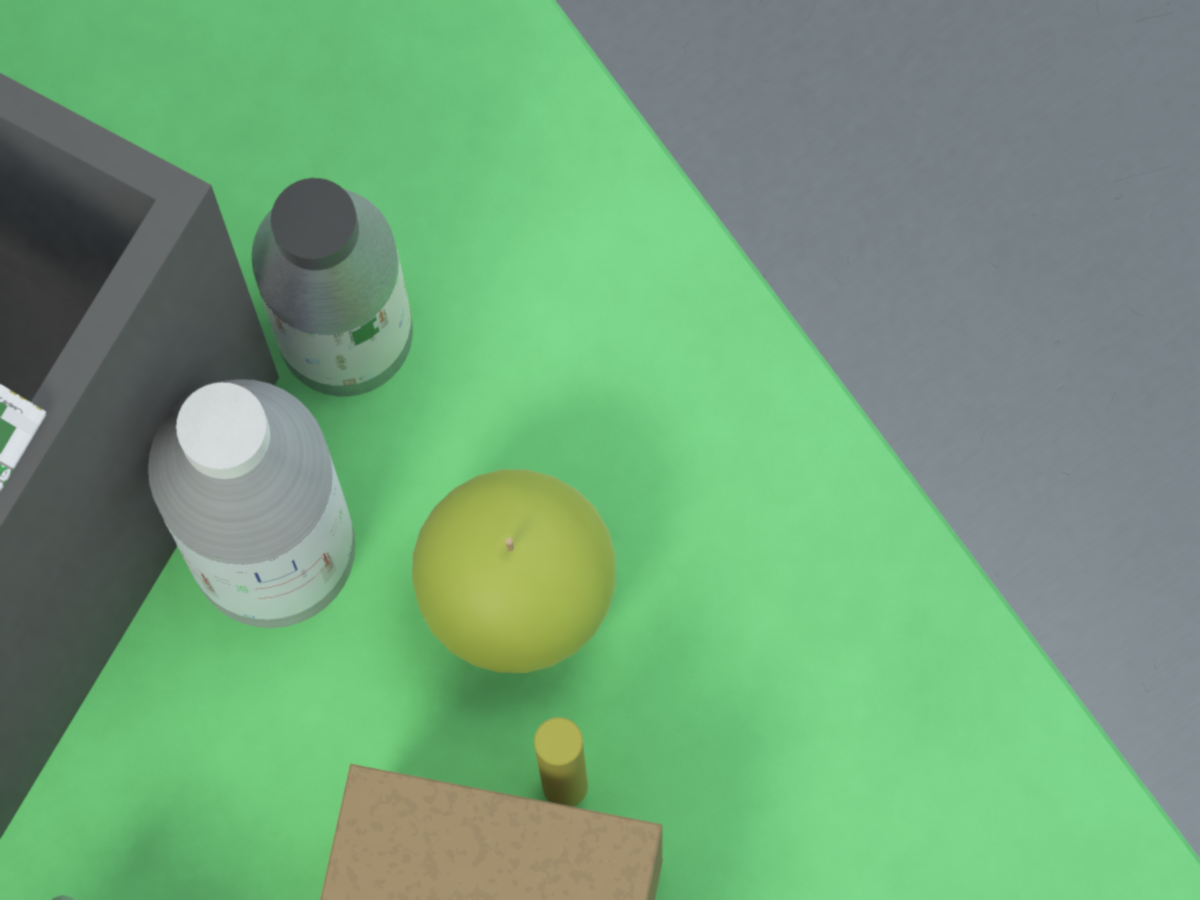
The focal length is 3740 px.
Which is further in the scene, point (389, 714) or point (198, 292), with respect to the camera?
point (389, 714)

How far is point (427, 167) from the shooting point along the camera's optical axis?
4.769 ft

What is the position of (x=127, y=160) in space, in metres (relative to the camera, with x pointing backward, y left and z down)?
(-1.223, 0.154, -0.095)

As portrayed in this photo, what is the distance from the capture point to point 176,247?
1218 millimetres

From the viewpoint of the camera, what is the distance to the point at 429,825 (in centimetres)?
130.3

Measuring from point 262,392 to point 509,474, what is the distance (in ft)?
0.364

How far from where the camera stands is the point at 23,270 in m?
1.432

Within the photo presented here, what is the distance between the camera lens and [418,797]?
1.306 m

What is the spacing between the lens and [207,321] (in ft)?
4.257

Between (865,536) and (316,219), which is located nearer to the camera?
(316,219)

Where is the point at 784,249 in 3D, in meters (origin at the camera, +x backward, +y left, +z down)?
(-2.286, -0.113, -0.122)

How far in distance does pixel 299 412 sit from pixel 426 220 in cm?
17.1

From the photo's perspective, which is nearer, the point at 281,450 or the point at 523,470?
the point at 281,450

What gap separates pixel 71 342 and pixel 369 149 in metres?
0.275

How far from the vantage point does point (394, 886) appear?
4.257 ft

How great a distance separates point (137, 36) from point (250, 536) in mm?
272

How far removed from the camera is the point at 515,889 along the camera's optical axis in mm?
1297

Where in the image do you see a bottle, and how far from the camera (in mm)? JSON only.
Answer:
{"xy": [333, 288], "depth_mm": 1328}
